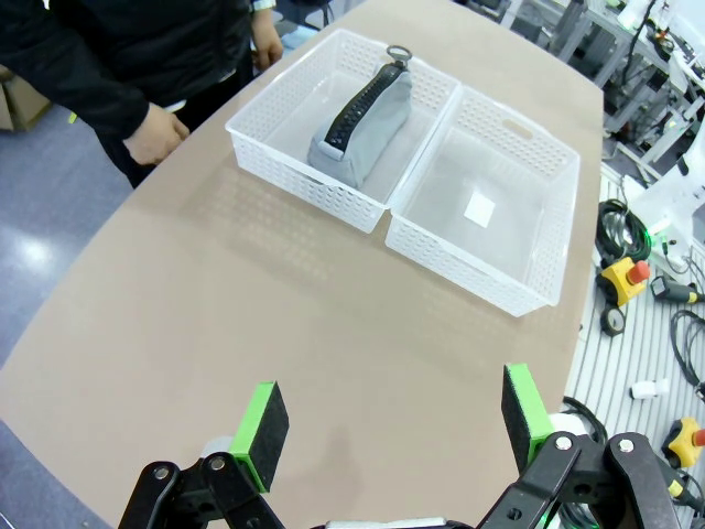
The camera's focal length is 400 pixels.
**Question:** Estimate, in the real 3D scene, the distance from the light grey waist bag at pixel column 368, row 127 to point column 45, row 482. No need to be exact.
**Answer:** 57 inches

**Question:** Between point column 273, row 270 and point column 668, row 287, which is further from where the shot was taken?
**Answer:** point column 668, row 287

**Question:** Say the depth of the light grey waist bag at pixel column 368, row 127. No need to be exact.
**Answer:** 19 inches

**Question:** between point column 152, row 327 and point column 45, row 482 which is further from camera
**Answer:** point column 45, row 482

